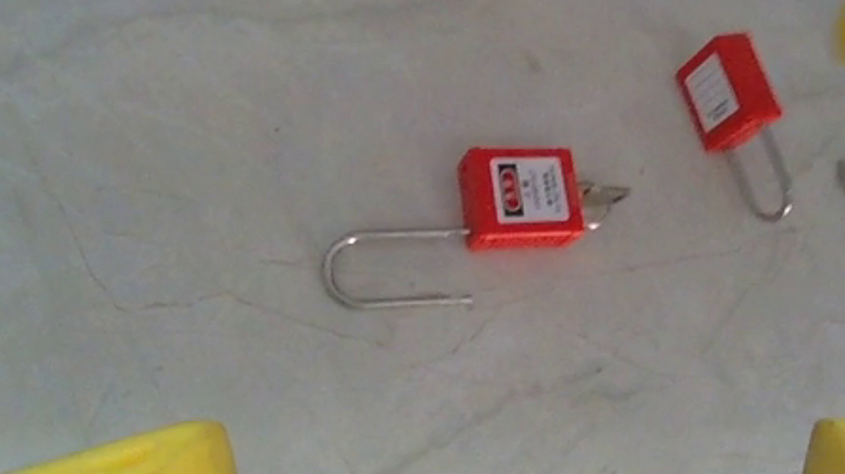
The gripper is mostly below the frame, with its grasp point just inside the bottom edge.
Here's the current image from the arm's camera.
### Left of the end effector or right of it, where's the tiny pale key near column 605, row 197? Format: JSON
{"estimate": "right"}

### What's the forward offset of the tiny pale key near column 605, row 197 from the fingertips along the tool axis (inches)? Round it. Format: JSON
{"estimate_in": 9}

